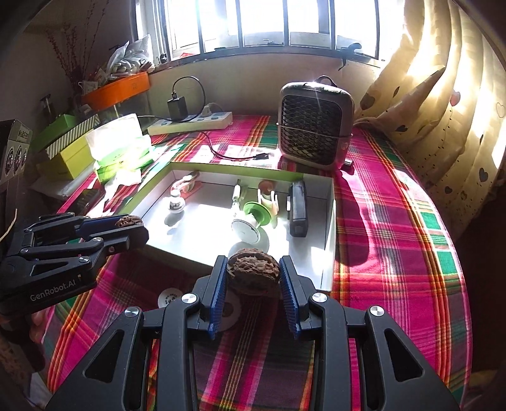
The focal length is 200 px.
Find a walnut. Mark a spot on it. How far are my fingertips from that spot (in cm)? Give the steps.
Where the fingertips would meet: at (253, 265), depth ~ 12.9 cm
Walnut: at (252, 270), depth ~ 10.4 cm
Ahead = object depth - fingertip depth = 10.4 - 12.9 = -2.5 cm
Right of the fingertips ~ -0.1 cm
Down from the fingertips ~ -0.4 cm
Straight-line distance = sqrt(ahead**2 + right**2 + down**2) = sqrt((-2.5)**2 + (-0.1)**2 + (-0.4)**2) = 2.5 cm
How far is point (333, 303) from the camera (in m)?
0.071
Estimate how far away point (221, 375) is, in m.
0.114
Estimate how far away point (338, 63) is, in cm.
39.8
